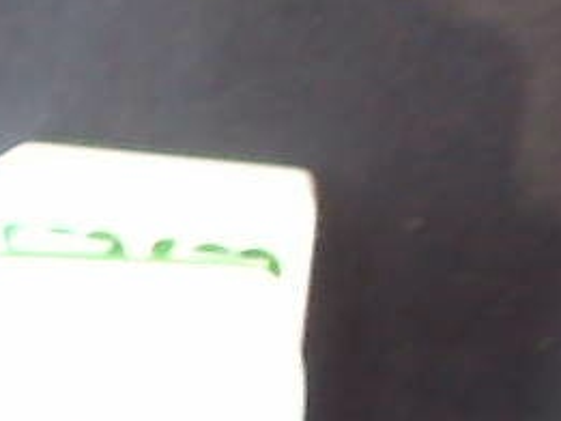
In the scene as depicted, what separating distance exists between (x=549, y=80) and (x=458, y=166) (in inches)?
0.67

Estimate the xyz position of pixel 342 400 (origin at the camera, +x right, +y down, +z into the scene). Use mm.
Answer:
(9, 29, 156)

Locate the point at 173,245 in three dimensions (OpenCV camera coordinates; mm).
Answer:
(-14, 5, 127)

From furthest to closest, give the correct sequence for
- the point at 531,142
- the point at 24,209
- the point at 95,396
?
the point at 531,142
the point at 24,209
the point at 95,396

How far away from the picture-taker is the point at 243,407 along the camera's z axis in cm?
7.6

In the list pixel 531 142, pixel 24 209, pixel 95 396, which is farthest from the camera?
pixel 531 142

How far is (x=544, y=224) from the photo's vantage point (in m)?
0.149

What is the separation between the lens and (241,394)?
7.6 cm

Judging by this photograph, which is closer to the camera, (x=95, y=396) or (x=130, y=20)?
(x=95, y=396)

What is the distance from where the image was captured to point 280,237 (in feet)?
0.418

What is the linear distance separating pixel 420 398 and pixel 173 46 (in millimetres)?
65

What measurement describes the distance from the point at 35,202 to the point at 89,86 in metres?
0.026

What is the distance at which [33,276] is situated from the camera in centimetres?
8.2

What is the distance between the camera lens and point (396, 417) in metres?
0.156

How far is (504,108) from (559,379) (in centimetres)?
4.2

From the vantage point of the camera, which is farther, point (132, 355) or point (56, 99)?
point (56, 99)

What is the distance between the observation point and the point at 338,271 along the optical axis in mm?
151

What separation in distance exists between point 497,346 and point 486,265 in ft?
0.042

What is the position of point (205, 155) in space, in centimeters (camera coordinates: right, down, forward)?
(-1.1, -0.8, 14.7)

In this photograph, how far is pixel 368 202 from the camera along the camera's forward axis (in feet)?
0.486

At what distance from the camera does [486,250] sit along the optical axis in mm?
150

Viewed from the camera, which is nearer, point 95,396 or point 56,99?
point 95,396
